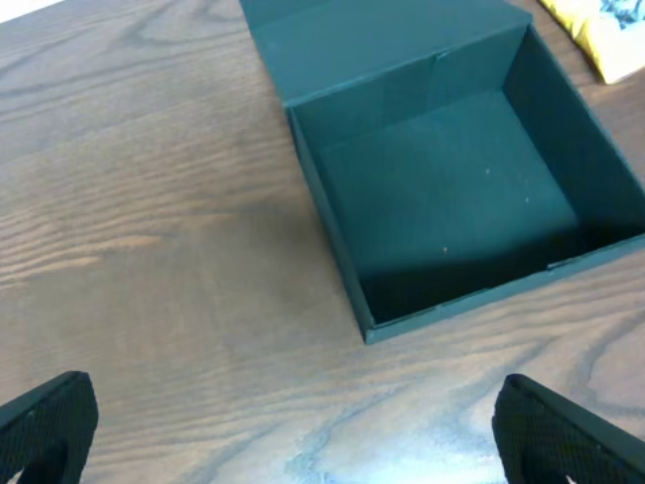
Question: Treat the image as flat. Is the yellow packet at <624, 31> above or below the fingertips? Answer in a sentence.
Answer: In the image, the yellow packet at <624, 31> is above the fingertips.

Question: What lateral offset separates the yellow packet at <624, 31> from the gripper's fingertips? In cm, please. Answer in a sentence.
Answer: The left/right gap between the gripper fingers and the yellow packet at <624, 31> measures 28 cm to the right.

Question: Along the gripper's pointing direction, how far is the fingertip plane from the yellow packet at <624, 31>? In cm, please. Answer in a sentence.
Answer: In the gripper's forward direction, the gap from the tips to the yellow packet at <624, 31> measures 34 cm.

